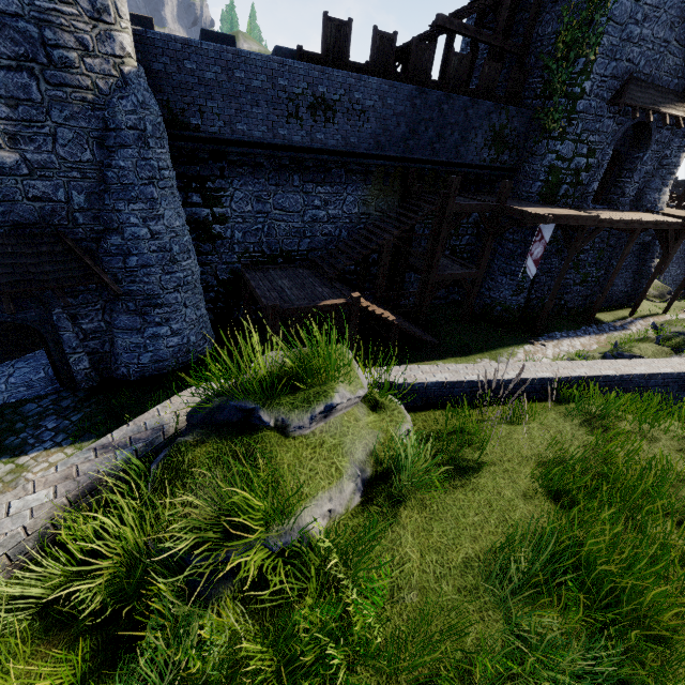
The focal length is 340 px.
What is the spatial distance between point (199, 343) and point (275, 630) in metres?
11.7

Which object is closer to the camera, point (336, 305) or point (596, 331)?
point (336, 305)

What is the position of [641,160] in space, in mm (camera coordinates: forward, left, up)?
(18609, -16254, 9915)

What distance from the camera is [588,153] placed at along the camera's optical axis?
1709cm

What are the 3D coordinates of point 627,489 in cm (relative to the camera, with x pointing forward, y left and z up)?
(419, -349, -180)

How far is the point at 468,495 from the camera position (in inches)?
157

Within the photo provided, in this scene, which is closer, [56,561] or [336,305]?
[56,561]

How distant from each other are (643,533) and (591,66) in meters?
19.6

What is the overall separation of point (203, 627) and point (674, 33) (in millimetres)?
26082

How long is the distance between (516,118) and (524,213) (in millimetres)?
6344

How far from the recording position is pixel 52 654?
7.79ft

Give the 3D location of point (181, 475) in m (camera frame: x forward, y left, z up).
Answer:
(3.40, 1.60, -1.32)

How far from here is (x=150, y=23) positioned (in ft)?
42.2

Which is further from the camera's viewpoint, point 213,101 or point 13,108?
point 213,101

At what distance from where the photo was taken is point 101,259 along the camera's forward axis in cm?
1061

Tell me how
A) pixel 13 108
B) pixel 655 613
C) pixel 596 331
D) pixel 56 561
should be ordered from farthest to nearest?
pixel 596 331
pixel 13 108
pixel 56 561
pixel 655 613

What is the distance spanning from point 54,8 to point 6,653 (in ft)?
39.7

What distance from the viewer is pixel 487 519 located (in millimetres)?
3732

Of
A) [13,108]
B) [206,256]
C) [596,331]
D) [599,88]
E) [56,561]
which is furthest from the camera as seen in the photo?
[596,331]

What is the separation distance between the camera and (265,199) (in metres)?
14.2

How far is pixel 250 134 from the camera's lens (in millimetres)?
12383

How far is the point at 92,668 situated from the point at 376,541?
2.31 metres

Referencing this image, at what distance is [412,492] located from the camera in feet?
12.7
